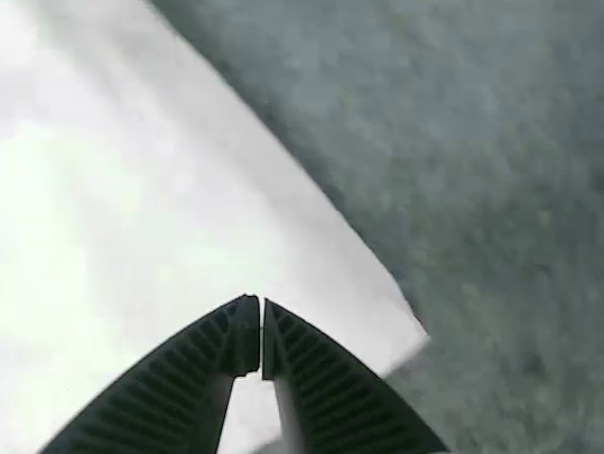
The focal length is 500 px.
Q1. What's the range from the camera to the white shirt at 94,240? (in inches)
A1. The camera is 6.9 in from the white shirt at 94,240.

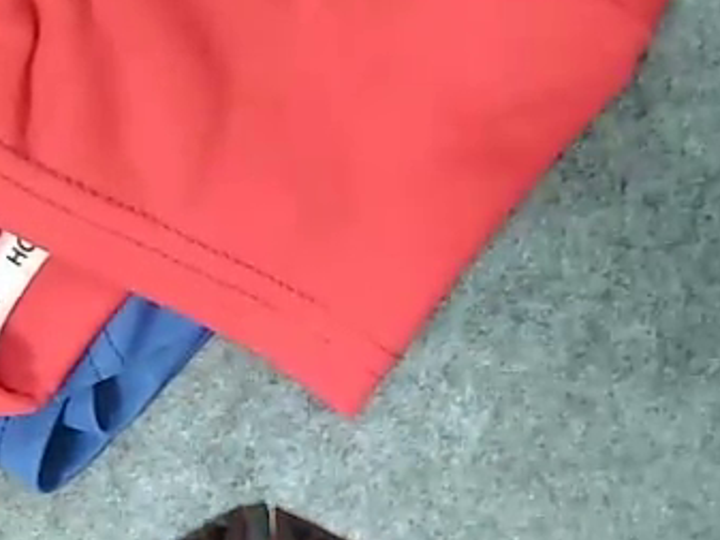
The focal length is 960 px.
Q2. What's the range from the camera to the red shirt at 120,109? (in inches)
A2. The camera is 6.9 in from the red shirt at 120,109.

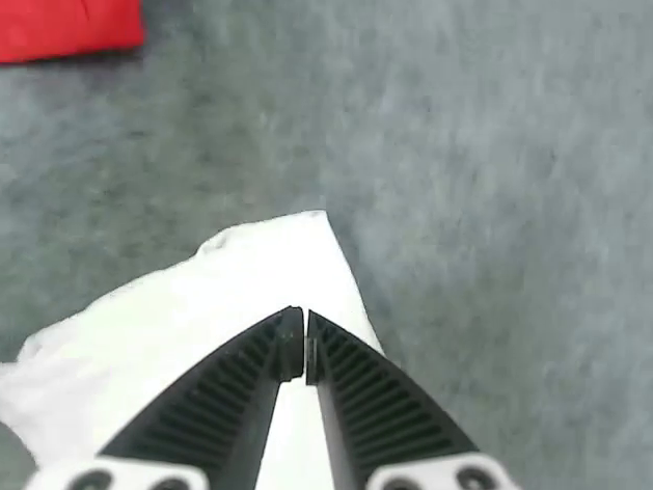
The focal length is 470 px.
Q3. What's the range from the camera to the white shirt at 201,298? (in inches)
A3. The camera is 8.2 in from the white shirt at 201,298.

